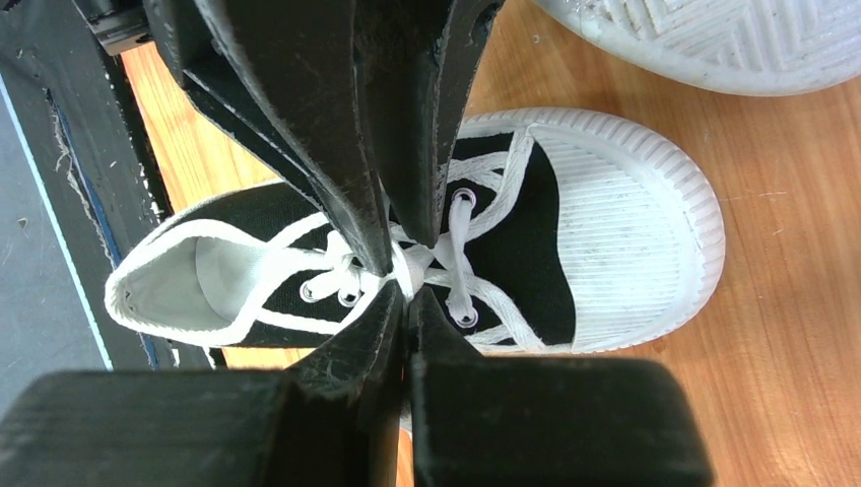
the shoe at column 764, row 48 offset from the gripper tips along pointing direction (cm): 4
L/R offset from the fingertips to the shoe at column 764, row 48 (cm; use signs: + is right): 10
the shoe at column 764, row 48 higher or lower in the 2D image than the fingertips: higher
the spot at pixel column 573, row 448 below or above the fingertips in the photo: below
